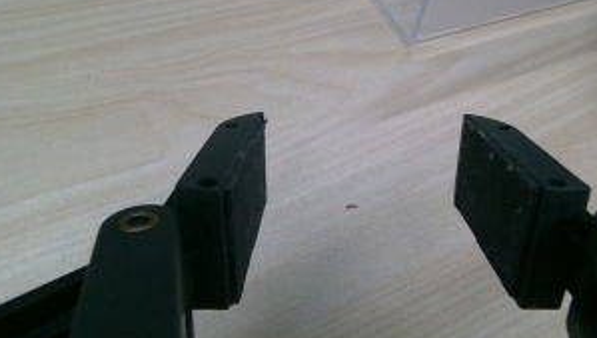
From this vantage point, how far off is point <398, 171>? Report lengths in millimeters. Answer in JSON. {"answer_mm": 148}
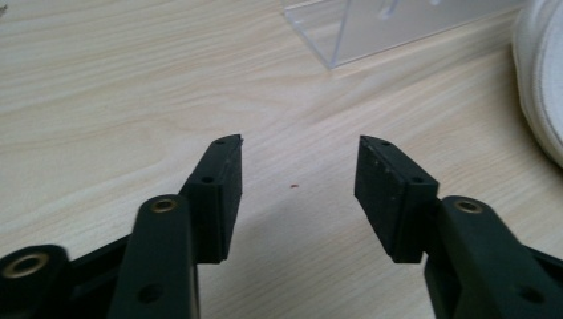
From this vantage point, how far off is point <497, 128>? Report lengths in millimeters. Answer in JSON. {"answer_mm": 159}
